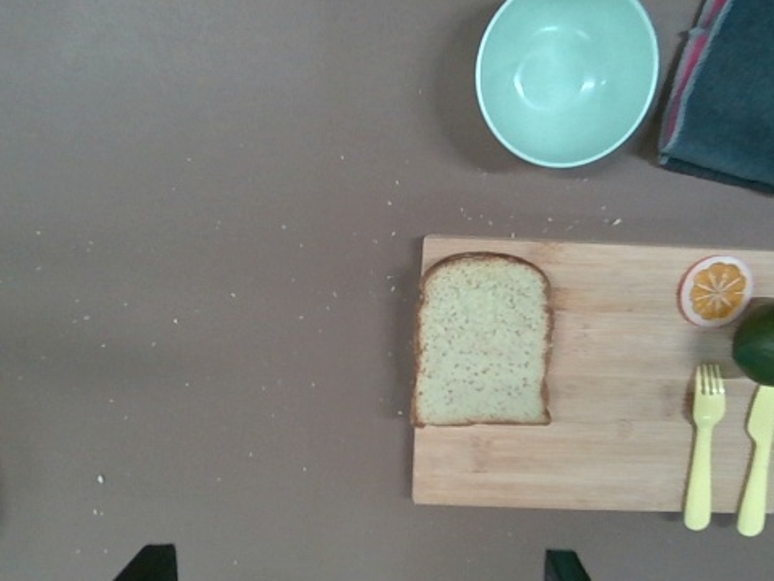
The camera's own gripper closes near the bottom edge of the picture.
Question: teleop check: sideways distance from claw to the yellow fork near <710, 391>? Report lengths in centimeters. Number only. Positive means right.
Answer: +26.3

Question: How much lateral travel brings the tool tip in line with the wooden cutting board near <613, 451>? Report lengths in centimeters. Number only. Count right as positive.
Answer: +19.3

Question: The orange slice near <716, 289> within 80 cm of the fingers' ends? (yes/no)
Answer: yes

Question: In the approach direction, what's the distance between the fingertips and the yellow fork near <710, 391>? Report lengths in centimeters. Number only.
Answer: 34.2

Question: What's the depth to the wooden cutting board near <613, 451>? Report lengths in centimeters. Number only.
Answer: 53.9

